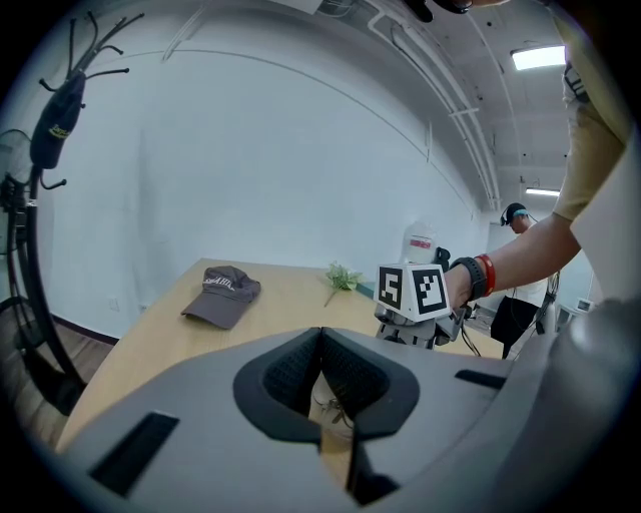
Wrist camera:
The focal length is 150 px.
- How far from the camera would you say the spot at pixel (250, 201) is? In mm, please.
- Around 851 mm.
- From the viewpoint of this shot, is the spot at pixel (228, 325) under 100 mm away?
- No.
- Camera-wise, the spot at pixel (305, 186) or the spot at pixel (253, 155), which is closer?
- The spot at pixel (253, 155).
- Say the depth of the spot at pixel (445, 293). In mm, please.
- Around 163 mm.
